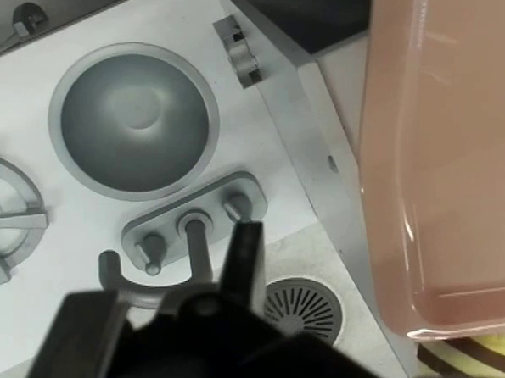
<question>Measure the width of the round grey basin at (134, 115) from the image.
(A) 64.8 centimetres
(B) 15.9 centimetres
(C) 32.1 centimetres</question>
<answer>B</answer>
